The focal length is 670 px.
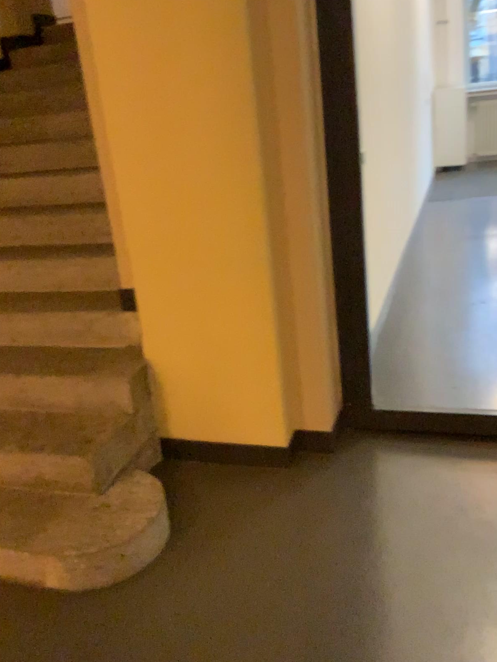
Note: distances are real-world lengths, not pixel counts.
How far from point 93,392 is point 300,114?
1.27 metres

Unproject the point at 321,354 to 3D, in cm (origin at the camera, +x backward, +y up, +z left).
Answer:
(-257, -9, -28)

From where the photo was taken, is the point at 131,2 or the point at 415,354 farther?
the point at 415,354

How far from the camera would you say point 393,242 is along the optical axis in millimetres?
4650

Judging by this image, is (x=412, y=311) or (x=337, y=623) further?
(x=412, y=311)

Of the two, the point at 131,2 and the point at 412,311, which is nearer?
the point at 131,2

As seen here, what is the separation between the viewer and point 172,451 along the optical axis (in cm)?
274

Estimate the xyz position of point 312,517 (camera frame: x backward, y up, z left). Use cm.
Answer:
(-231, -63, -22)

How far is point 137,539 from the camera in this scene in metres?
2.12

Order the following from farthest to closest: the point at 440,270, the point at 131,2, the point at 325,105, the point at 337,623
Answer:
the point at 440,270, the point at 325,105, the point at 131,2, the point at 337,623

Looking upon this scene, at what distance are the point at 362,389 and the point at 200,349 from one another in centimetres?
74

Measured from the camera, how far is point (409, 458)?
2592 mm

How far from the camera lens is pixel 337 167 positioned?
2.46 m

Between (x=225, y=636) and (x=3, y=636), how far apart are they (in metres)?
0.65

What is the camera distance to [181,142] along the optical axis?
7.47 ft

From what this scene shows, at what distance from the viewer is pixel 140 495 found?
227cm

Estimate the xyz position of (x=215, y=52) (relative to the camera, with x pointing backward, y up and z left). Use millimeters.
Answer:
(-2132, 897, 105)

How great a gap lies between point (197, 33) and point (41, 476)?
1.60 m

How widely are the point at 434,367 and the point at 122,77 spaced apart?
198 centimetres

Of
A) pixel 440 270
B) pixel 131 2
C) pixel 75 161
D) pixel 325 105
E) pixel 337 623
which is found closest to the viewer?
pixel 337 623

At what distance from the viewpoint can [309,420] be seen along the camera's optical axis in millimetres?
2681

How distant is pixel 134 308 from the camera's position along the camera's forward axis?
2.59 m

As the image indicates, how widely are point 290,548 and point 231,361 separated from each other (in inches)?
28.1
